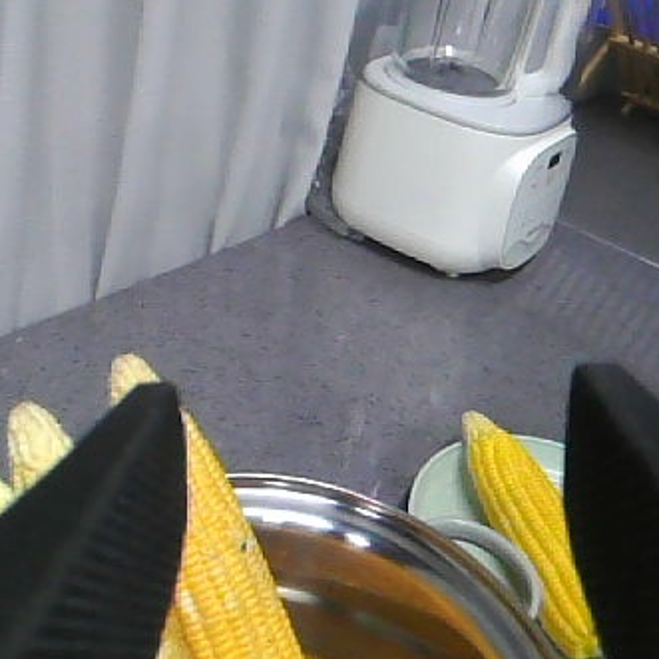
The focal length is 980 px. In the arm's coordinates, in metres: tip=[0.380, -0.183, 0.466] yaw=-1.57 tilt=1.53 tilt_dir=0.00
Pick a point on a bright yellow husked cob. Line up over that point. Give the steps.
Bright yellow husked cob: pixel (245, 656)
Spot straight below the gripper: below the picture
Error right in the picture ≈ 0.011 m
Error up in the picture ≈ 0.194 m
Picture right, in the arm's axes = (cos(yaw), sin(yaw)) = (cos(-1.57), sin(-1.57)) = (0.001, -1.000)
Picture up, in the arm's axes = (-sin(yaw), cos(yaw)) = (1.000, 0.001)
Move = error right × picture right + error up × picture up = 0.011 × (0.001, -1.000) + 0.194 × (1.000, 0.001) = (0.194, -0.011) m
New position = tip + move = (0.380, -0.183) + (0.194, -0.011) = (0.574, -0.194) m
Length of the move = √(0.194² + (-0.011)²) = 0.194 m
Already lined up (within 0.02 m)? 0.194 ≥ 0.02, so no
